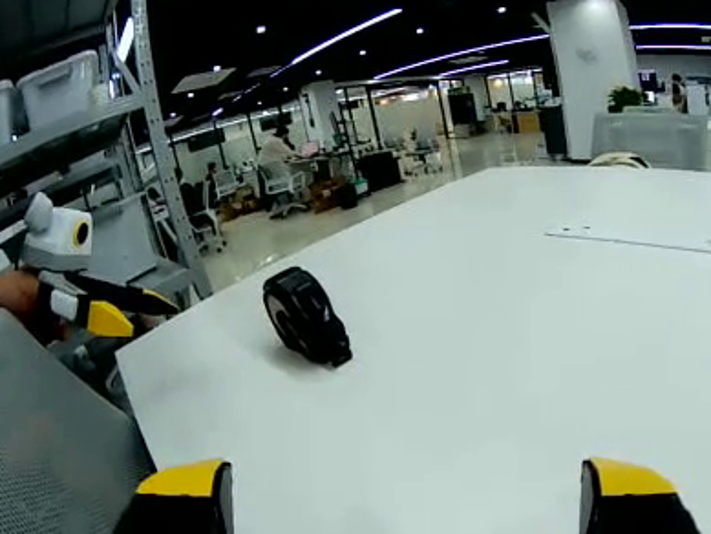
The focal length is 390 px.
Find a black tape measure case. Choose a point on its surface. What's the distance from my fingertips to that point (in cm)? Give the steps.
Where the fingertips would meet: pixel (419, 460), depth: about 12.5 cm
Black tape measure case: pixel (306, 324), depth: about 35.2 cm
Ahead = object depth - fingertip depth = 35.2 - 12.5 = 22.7 cm
Right of the fingertips: about -9.9 cm
Down from the fingertips: about -2.4 cm
Total distance = sqrt(ahead^2 + right^2 + down^2) = sqrt(22.7^2 + (-9.9)^2 + (-2.4)^2) = 24.9 cm
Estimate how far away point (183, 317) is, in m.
0.563
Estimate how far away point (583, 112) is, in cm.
454.1
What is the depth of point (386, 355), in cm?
36.1
